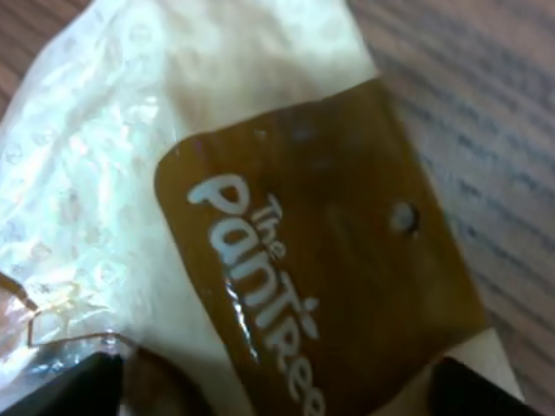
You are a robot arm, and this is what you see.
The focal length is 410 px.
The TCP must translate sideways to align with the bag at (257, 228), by 0.4 cm left.
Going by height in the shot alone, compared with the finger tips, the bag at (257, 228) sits higher.
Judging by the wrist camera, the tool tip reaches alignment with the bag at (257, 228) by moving up.
